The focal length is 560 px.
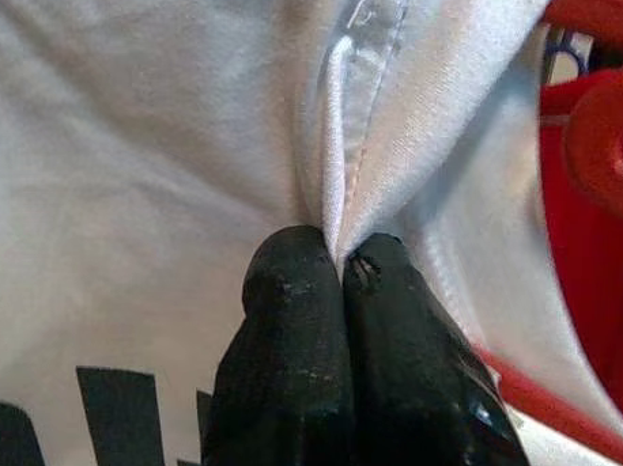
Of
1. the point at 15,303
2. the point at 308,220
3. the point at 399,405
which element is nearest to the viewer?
the point at 399,405

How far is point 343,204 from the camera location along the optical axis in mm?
84

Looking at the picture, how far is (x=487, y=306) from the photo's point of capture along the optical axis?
11.5 centimetres

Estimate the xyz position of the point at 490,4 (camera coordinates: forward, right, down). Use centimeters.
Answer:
(7.8, 2.6, -3.3)

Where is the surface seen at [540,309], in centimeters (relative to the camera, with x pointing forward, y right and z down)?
(11.1, 4.5, 1.5)

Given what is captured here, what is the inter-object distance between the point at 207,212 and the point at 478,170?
5.2cm

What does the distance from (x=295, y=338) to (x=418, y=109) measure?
40 millimetres

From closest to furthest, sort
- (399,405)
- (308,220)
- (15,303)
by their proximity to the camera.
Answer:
(399,405) → (308,220) → (15,303)

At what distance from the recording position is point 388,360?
0.213ft

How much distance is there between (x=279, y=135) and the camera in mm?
92

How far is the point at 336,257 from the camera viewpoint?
3.22 inches

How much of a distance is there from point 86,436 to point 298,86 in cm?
13.4

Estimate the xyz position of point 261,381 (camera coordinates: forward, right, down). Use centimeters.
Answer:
(5.8, -0.5, 1.6)

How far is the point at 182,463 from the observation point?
0.512ft

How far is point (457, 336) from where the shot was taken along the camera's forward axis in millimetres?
70

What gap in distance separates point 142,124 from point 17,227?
0.046m

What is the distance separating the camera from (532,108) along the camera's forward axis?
0.089 metres

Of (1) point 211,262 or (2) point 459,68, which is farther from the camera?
(1) point 211,262

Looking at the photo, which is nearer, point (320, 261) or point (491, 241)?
point (320, 261)

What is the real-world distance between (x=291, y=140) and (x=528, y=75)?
38 millimetres

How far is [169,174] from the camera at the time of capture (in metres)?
0.106
